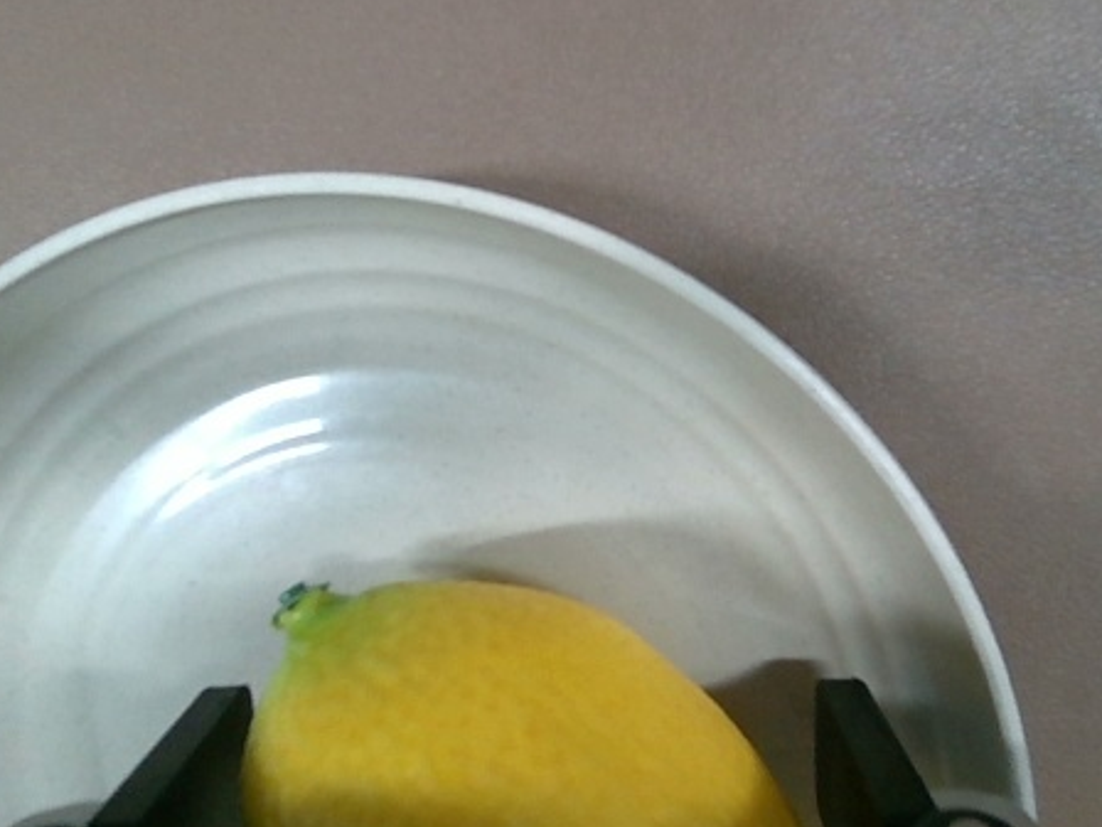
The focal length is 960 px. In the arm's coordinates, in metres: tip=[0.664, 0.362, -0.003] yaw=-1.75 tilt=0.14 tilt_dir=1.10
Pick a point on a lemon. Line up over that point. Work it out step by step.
Lemon: pixel (522, 801)
Going straight down, the gripper lands at: (538, 695)
Gap right in the picture ≈ 0.009 m
Gap up in the picture ≈ 0.015 m (measured in the arm's xy plane; from this camera angle, the point appears below the landing spot)
Picture right, in the arm's axes = (cos(yaw), sin(yaw)) = (cos(-1.75), sin(-1.75)) = (-0.178, -0.984)
Picture up, in the arm's axes = (-sin(yaw), cos(yaw)) = (0.984, -0.178)
Move = gap right × picture right + gap up × picture up = 0.009 × (-0.178, -0.984) + 0.015 × (0.984, -0.178) = (0.013, -0.012) m
Goal = tip + move = (0.664, 0.362) + (0.013, -0.012) = (0.677, 0.350) m
Length of the move = √(0.013² + (-0.012)²) = 0.018 m
Lined up already (within 0.02 m)? 0.018 < 0.02, so yes
